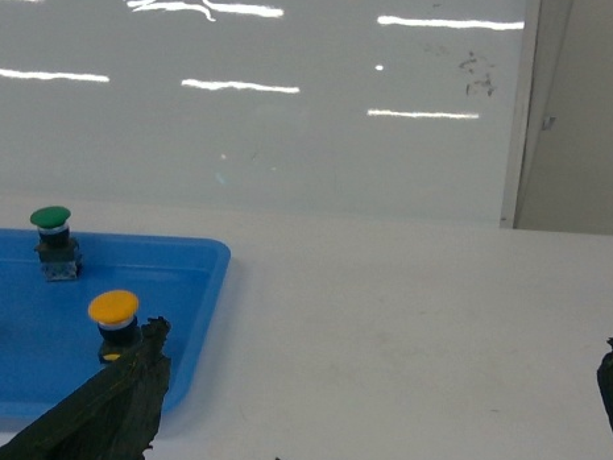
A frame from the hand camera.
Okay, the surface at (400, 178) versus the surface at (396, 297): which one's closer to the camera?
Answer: surface at (396, 297)
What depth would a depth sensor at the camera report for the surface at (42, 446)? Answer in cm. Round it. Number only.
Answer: 7
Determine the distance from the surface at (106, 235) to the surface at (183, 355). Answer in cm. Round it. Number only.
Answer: 23
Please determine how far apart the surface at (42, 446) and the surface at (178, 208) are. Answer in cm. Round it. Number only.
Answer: 68
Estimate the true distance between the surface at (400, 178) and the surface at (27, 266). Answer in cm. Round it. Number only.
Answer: 47
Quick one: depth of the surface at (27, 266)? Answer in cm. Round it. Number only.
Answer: 60
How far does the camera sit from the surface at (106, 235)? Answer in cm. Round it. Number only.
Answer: 61
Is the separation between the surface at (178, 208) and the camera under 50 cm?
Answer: No.
